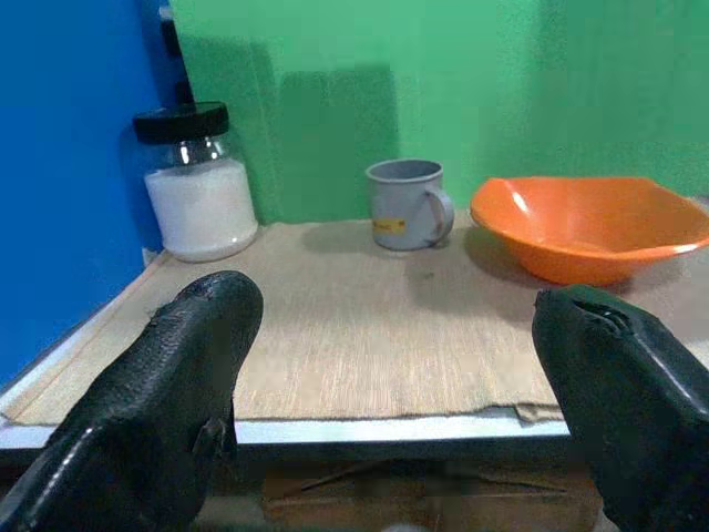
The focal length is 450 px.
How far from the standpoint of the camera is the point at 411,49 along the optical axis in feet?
1.614

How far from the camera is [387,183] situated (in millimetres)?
454

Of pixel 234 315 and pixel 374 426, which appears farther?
pixel 374 426

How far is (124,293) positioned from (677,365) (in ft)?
1.577

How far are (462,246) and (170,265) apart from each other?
32.3cm

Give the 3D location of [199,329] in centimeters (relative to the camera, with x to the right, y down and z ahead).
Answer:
(-2.6, 1.0, 7.3)

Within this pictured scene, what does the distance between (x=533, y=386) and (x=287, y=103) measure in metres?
0.406

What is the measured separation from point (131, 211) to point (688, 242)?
20.48 inches

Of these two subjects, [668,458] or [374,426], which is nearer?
[668,458]

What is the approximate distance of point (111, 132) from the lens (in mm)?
454

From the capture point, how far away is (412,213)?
1.511ft

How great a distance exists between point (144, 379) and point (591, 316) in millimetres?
74

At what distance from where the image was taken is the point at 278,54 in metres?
0.501

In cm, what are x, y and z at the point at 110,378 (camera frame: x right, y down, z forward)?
(-3.4, 1.6, 6.2)

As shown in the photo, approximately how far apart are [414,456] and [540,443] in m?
0.071

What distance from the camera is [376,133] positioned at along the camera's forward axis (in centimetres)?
53.3

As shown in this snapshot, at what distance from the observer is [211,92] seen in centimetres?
52.2

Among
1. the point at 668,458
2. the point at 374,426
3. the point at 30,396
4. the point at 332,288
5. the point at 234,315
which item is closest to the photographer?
the point at 668,458

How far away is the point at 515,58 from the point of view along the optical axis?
0.490 m

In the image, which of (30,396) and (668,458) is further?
(30,396)

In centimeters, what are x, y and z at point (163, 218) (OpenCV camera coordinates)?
(-21.2, -5.1, 49.0)

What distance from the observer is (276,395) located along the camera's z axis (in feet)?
0.983

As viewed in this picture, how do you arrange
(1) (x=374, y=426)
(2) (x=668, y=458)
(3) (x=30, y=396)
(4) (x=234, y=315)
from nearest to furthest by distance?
(2) (x=668, y=458), (4) (x=234, y=315), (1) (x=374, y=426), (3) (x=30, y=396)
